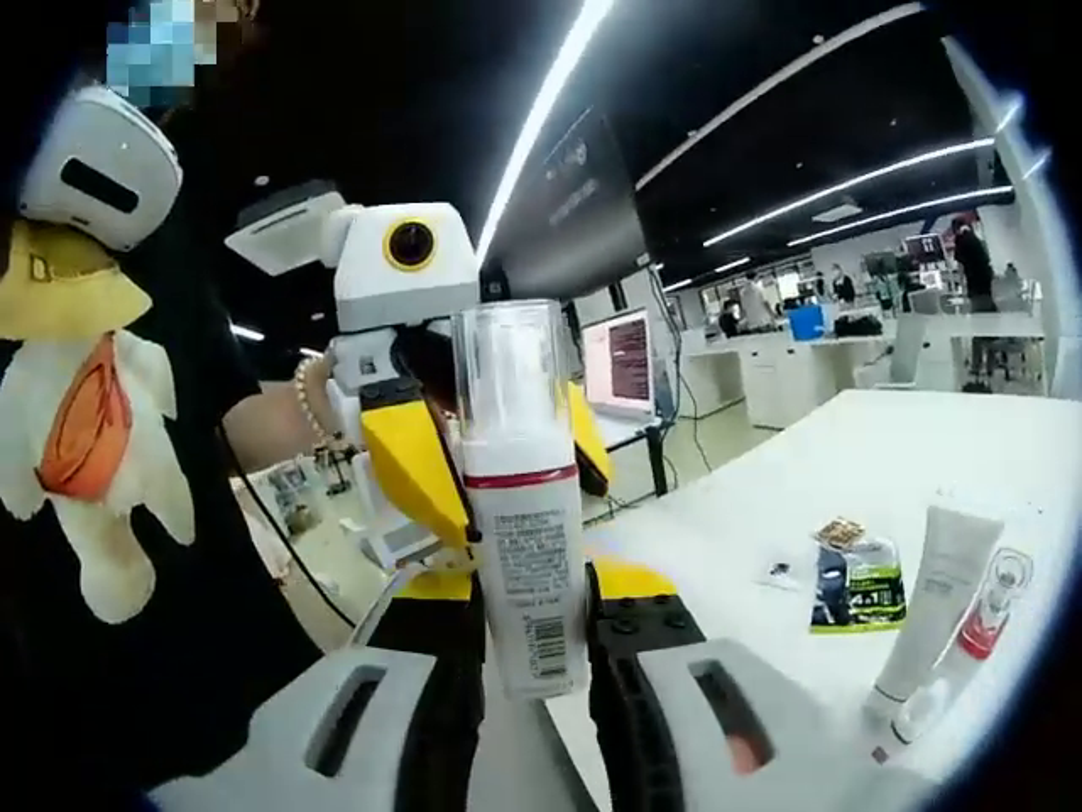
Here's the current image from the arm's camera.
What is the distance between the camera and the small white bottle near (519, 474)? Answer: 82mm
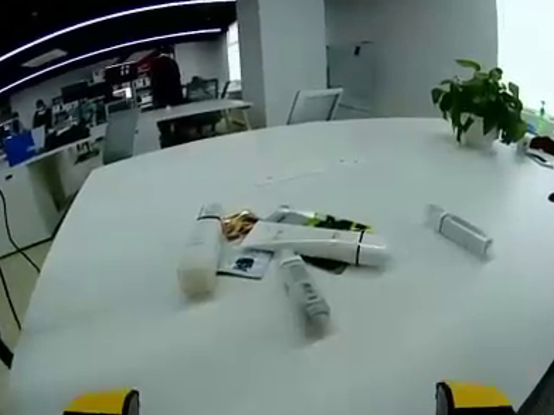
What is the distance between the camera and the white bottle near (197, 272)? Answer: 324mm
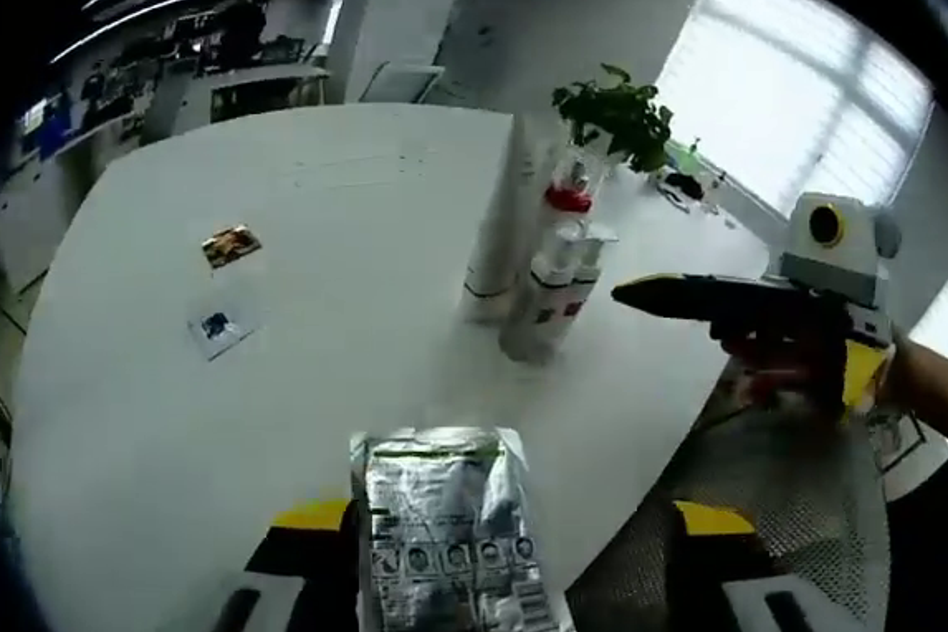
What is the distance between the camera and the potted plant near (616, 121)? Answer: 764mm
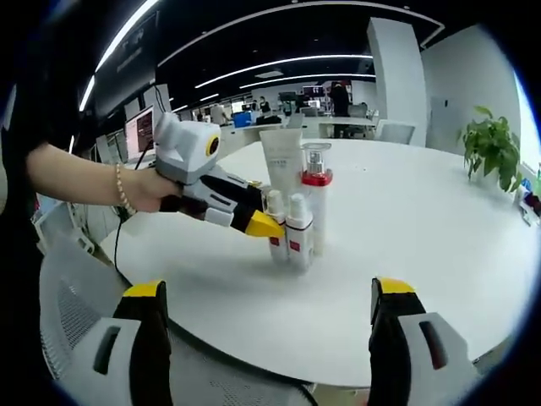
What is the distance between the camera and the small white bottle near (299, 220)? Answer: 205mm
